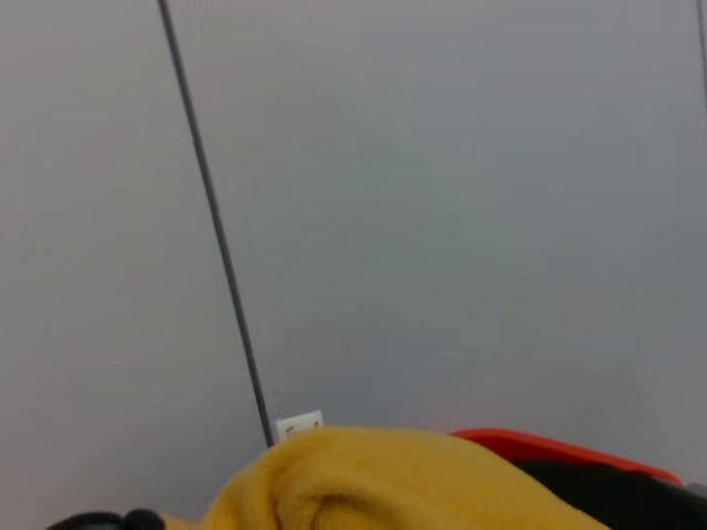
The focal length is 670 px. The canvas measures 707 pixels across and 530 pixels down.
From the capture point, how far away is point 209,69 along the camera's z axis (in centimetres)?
31.3

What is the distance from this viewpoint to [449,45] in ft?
1.176

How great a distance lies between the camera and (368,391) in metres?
0.375

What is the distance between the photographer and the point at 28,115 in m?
0.301

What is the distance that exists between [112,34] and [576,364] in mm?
327

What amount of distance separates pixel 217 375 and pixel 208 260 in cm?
6.1

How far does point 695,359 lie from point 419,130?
0.280m

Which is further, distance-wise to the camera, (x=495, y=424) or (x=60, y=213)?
(x=495, y=424)

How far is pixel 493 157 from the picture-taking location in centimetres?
38.1

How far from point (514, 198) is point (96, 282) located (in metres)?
0.232

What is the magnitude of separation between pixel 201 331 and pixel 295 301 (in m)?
0.050

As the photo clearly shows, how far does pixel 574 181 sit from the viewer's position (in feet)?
1.345

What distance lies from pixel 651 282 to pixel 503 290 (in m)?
0.122

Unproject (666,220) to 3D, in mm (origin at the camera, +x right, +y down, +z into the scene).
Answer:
(213, -32, 452)

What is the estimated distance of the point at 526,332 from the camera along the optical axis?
411 millimetres

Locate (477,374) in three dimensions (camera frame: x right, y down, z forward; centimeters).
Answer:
(7.8, 6.4, 40.2)

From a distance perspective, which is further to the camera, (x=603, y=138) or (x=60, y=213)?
(x=603, y=138)

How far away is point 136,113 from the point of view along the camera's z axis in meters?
0.320

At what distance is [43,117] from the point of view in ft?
0.997

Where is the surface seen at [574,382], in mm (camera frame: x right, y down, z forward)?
(146, 73, 432)
